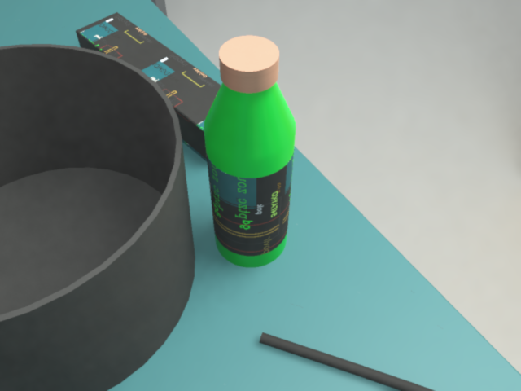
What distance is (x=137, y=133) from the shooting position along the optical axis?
36.4 cm

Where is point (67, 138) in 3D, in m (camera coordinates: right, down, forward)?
(-0.146, -0.043, 0.392)

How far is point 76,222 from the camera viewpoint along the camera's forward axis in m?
0.381

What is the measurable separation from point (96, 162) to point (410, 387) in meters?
0.279

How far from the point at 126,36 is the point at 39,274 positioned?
237 mm

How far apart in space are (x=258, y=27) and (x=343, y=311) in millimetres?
1989

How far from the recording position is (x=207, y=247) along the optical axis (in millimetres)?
373

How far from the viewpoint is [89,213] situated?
0.386 meters

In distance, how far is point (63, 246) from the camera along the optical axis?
368mm

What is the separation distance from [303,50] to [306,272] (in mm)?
1829

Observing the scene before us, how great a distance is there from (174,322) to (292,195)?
0.446 feet

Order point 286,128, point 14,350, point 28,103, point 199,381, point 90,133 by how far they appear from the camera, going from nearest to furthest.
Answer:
1. point 14,350
2. point 286,128
3. point 199,381
4. point 28,103
5. point 90,133

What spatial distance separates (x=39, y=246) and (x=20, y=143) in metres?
0.080

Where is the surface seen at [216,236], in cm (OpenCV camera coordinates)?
(-3.1, 2.9, 36.0)

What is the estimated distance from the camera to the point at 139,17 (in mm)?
562

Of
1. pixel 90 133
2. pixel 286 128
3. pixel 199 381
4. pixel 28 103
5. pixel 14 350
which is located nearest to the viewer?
pixel 14 350

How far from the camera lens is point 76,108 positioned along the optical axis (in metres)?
0.369

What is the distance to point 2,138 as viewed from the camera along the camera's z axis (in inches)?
14.82

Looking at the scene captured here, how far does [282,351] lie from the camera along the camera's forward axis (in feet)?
1.062

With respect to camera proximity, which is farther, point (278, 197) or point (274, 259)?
point (274, 259)

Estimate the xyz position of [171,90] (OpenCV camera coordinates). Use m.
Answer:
(-0.074, -0.086, 0.427)

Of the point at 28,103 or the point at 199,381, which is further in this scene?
the point at 28,103

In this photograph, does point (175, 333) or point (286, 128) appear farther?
point (175, 333)
